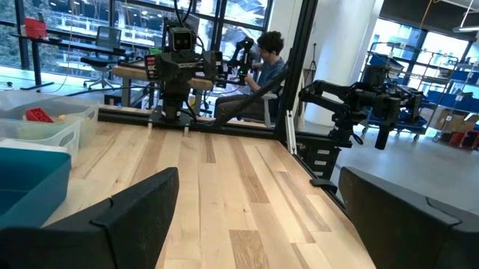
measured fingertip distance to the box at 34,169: 0.41 m.
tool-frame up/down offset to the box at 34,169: Down 0.11 m.
